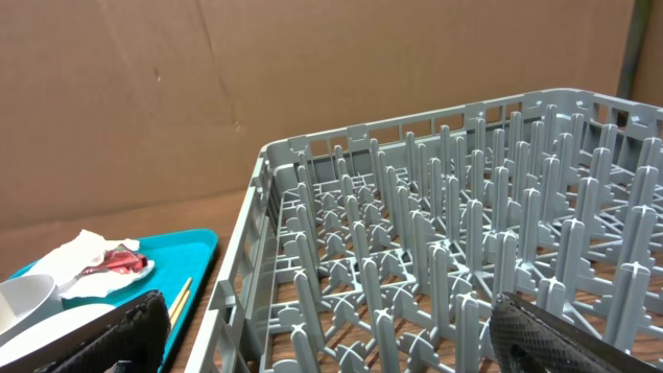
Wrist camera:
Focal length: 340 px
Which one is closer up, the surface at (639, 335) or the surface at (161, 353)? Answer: surface at (161, 353)
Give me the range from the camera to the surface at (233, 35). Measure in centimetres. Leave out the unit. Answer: 52.5
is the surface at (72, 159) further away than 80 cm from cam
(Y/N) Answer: N
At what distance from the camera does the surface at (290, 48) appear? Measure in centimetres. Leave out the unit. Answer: 53.7
